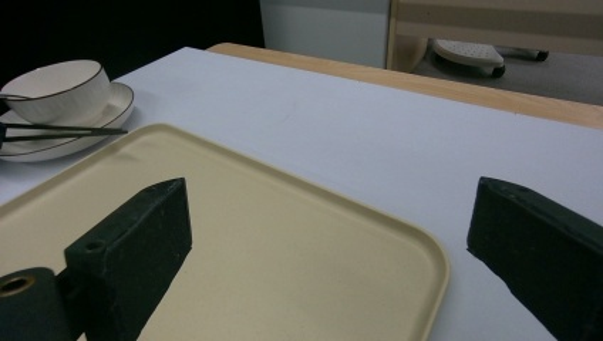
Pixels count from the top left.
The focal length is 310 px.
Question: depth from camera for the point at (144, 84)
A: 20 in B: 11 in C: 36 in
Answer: A: 20 in

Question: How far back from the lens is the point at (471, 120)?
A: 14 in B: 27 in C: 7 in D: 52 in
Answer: A: 14 in

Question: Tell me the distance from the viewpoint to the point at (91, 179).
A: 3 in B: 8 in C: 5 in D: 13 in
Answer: D: 13 in

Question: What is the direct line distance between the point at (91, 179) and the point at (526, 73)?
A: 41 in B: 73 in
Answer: B: 73 in

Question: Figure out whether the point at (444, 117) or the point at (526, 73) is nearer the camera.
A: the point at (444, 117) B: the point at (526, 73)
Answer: A: the point at (444, 117)

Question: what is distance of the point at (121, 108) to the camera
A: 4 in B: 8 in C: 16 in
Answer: C: 16 in

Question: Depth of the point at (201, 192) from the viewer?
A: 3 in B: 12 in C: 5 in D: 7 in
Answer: B: 12 in

